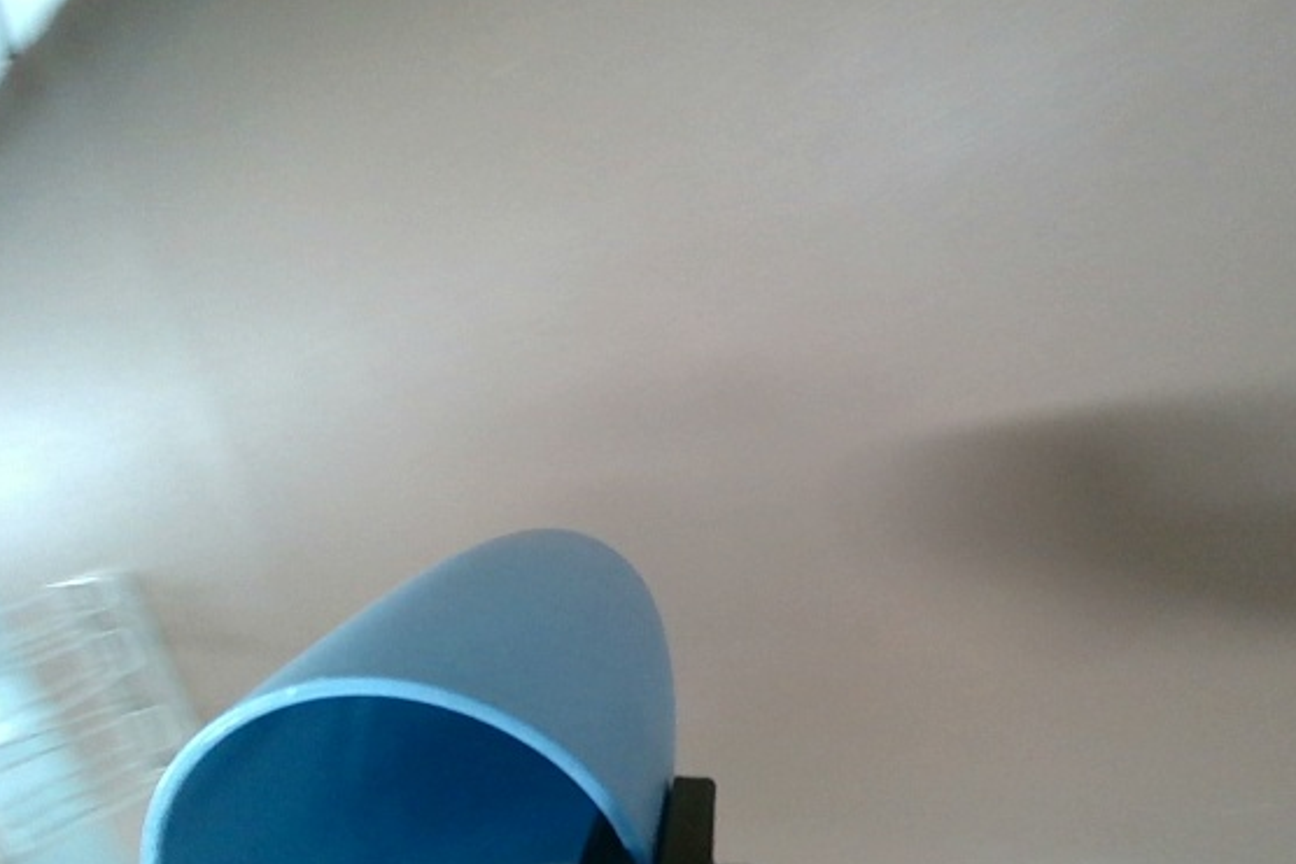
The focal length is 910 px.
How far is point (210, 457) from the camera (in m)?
0.669
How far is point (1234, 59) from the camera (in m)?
0.241
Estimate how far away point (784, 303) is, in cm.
34.6
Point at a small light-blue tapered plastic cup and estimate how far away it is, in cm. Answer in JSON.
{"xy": [441, 755], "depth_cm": 20.5}
